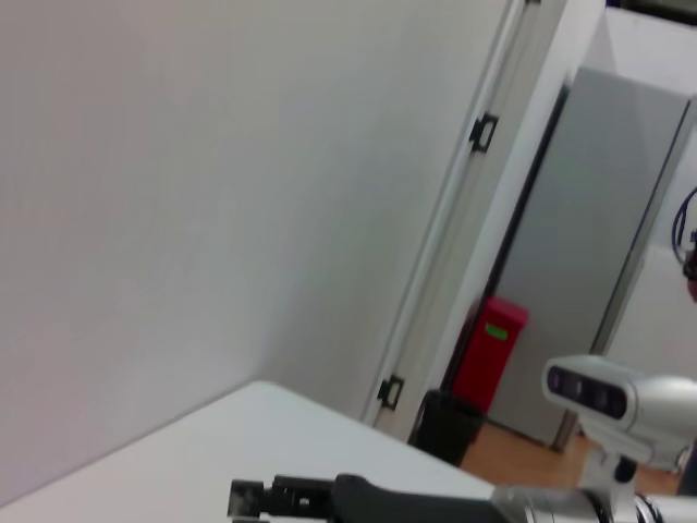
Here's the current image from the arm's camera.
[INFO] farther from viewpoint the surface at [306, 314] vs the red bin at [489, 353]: The red bin at [489, 353].
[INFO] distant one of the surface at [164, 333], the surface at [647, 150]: The surface at [647, 150].
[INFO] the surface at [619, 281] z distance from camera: 9 feet.
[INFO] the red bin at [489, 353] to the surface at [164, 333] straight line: 8 feet.
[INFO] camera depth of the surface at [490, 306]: 9 feet.
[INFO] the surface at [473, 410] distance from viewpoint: 8 feet.
